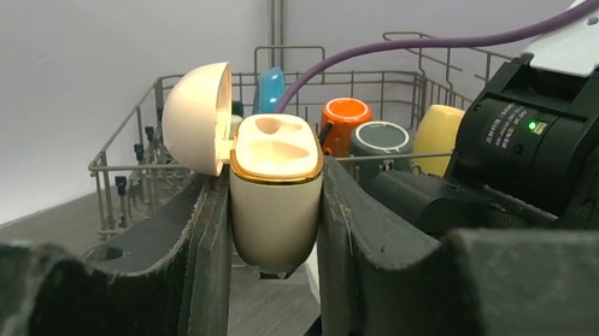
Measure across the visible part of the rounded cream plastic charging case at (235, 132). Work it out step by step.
Real size ~ 5.0 cm
Edge pixels: (193, 71), (313, 247)
Size in pixels = sqrt((313 - 193)**2 + (247 - 71)**2) = 213 px
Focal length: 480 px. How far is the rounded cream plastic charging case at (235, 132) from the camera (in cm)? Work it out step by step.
Depth = focal length * real size / size in pixels = 480 * 5.0 / 213 = 11.3 cm
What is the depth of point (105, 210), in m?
0.736
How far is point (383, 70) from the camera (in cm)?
92.1
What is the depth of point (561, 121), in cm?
22.9
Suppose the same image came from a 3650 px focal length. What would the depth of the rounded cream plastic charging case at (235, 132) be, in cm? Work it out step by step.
Depth = focal length * real size / size in pixels = 3650 * 5.0 / 213 = 85.7 cm
